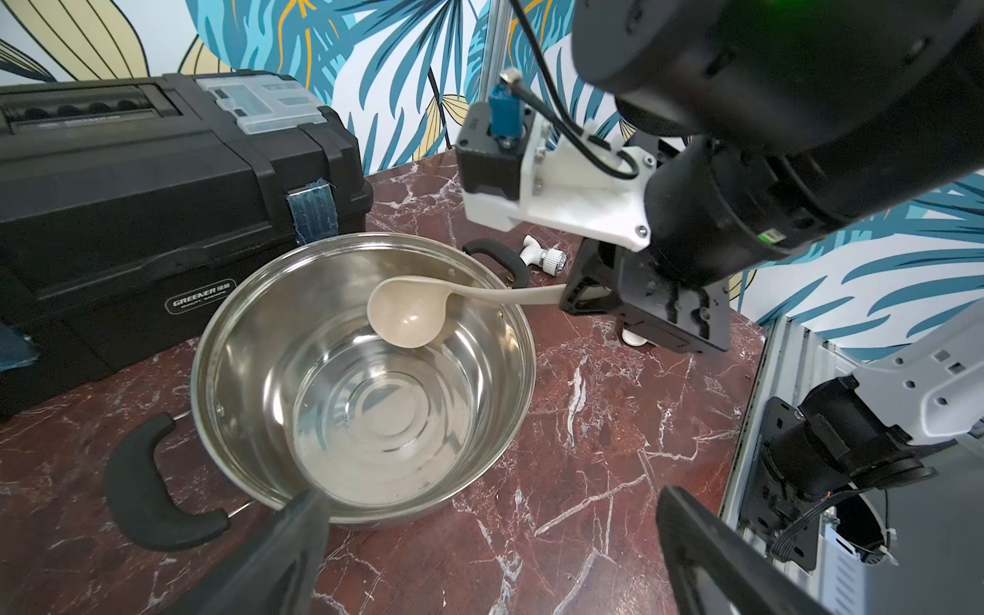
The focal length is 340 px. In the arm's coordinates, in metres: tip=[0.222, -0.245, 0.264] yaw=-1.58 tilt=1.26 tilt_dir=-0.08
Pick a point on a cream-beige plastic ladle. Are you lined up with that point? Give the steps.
Cream-beige plastic ladle: pixel (408, 300)
Where the gripper would land, going straight down: (423, 613)
Gap right in the image ≈ -0.055 m
Gap up in the image ≈ 0.242 m
Image right, in the arm's axes = (cos(yaw), sin(yaw)) = (cos(-1.58), sin(-1.58)) = (-0.009, -1.000)
Image up, in the arm's axes = (-sin(yaw), cos(yaw)) = (1.000, -0.009)
Move = gap right × image right + gap up × image up = -0.055 × (-0.009, -1.000) + 0.242 × (1.000, -0.009) = (0.242, 0.053) m
New position = tip + move = (0.222, -0.245) + (0.242, 0.053) = (0.464, -0.192) m
Distance to move = √(0.242² + 0.053²) = 0.248 m
Lined up (within 0.02 m)? 0.248 ≥ 0.02, so no
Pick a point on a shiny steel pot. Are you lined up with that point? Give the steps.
Shiny steel pot: pixel (356, 417)
Where the gripper would land, going straight down: (423, 613)
Gap right in the image ≈ -0.089 m
Gap up in the image ≈ 0.145 m
Image right, in the arm's axes = (cos(yaw), sin(yaw)) = (cos(-1.58), sin(-1.58)) = (-0.009, -1.000)
Image up, in the arm's axes = (-sin(yaw), cos(yaw)) = (1.000, -0.009)
Move = gap right × image right + gap up × image up = -0.089 × (-0.009, -1.000) + 0.145 × (1.000, -0.009) = (0.146, 0.088) m
New position = tip + move = (0.222, -0.245) + (0.146, 0.088) = (0.368, -0.157) m
Distance to move = √(0.146² + 0.088²) = 0.170 m
Lined up (within 0.02 m)? 0.170 ≥ 0.02, so no
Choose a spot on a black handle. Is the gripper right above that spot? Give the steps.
Black handle: pixel (155, 524)
Where the gripper would land, going straight down: (423, 613)
Gap right in the image ≈ -0.150 m
Gap up in the image ≈ 0.020 m
Image right, in the arm's axes = (cos(yaw), sin(yaw)) = (cos(-1.58), sin(-1.58)) = (-0.009, -1.000)
Image up, in the arm's axes = (-sin(yaw), cos(yaw)) = (1.000, -0.009)
Move = gap right × image right + gap up × image up = -0.150 × (-0.009, -1.000) + 0.020 × (1.000, -0.009) = (0.021, 0.150) m
New position = tip + move = (0.222, -0.245) + (0.021, 0.150) = (0.243, -0.095) m
Distance to move = √(0.021² + 0.150²) = 0.151 m
Lined up (within 0.02 m)? 0.151 ≥ 0.02, so no
